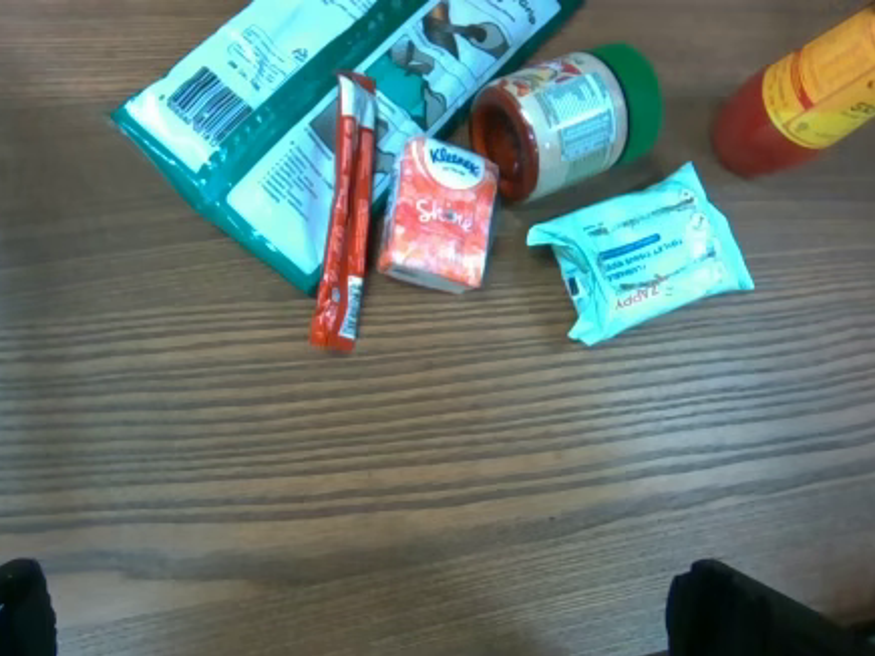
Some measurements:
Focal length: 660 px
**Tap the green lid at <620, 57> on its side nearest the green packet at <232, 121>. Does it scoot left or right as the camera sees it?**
right

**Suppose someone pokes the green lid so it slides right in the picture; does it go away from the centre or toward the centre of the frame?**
away from the centre

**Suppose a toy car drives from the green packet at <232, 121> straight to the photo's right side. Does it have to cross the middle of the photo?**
yes

